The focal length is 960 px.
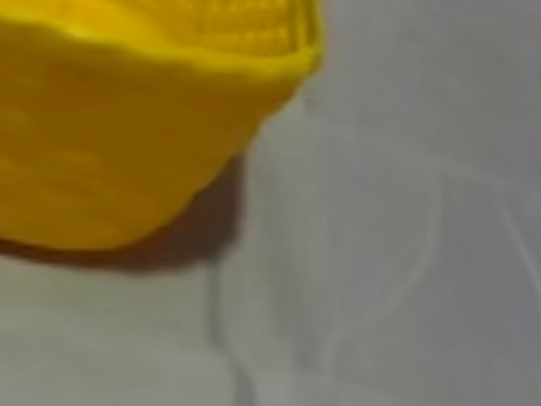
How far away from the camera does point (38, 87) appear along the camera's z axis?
0.940ft

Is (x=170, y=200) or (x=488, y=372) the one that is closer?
(x=170, y=200)

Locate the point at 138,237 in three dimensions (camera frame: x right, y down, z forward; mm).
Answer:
(-50, 13, 359)

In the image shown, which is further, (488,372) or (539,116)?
(539,116)

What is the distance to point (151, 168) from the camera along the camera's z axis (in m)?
0.321

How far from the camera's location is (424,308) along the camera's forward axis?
422 mm

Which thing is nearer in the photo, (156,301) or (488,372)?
(156,301)

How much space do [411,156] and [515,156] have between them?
87 mm

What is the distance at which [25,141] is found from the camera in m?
0.305

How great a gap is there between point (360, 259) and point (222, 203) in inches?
2.63

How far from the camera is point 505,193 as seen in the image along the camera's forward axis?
1.719 feet

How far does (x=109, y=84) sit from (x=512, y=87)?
0.405 m

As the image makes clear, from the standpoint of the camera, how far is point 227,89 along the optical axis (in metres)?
0.299

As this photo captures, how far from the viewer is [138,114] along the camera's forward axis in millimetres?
299

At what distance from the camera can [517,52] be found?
0.675m

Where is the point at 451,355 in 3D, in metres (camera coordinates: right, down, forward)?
(0.079, 0.065, 0.408)

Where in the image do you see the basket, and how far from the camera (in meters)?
(75, 33), 0.272 meters

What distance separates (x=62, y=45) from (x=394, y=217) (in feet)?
0.749
